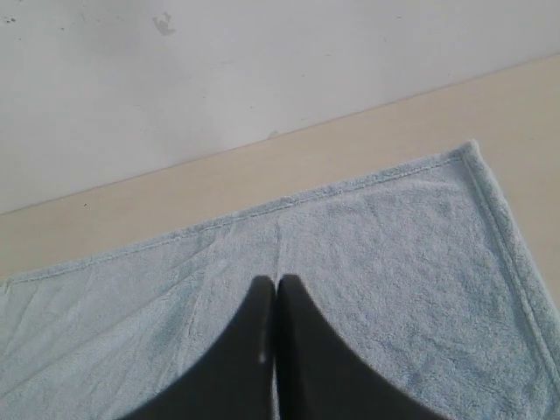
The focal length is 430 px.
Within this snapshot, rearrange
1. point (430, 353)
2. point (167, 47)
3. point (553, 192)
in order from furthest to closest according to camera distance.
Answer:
point (167, 47)
point (553, 192)
point (430, 353)

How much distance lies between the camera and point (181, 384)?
67mm

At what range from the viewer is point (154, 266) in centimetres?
60.1

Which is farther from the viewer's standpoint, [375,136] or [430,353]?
[375,136]

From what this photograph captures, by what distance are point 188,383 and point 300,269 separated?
43.2cm

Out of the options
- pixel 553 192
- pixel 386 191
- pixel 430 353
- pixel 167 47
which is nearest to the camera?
pixel 430 353

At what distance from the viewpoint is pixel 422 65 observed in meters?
0.618

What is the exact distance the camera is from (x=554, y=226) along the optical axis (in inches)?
16.27

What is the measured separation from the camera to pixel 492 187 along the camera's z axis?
0.467 meters

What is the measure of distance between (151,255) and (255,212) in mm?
166

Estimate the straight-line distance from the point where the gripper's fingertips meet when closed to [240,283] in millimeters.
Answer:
403

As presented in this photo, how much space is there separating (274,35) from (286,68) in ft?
0.177

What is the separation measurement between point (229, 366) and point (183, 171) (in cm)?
71.5

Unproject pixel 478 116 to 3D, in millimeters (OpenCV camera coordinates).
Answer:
(259, -98, 565)

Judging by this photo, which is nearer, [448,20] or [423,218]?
[423,218]

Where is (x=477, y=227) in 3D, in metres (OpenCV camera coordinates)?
(0.203, 0.036, 0.444)

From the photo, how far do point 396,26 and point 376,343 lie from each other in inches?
16.11

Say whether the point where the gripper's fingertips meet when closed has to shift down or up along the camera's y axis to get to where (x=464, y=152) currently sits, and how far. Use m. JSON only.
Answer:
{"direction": "up", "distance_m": 0.080}

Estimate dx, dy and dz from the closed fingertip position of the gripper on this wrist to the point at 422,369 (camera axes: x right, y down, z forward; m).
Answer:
(0.120, 0.116, 0.243)

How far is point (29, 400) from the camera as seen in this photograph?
0.512m

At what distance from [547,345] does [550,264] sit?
0.260 feet

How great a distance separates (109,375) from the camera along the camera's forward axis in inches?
19.36

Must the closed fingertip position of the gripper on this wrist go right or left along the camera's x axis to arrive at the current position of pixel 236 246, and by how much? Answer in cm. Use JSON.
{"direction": "left", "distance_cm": 5.4}

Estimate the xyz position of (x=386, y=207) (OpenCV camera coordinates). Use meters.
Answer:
(0.127, 0.018, 0.511)

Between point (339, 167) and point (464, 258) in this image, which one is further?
point (339, 167)

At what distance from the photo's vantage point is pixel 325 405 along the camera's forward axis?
0.062 m

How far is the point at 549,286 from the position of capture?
0.374 meters
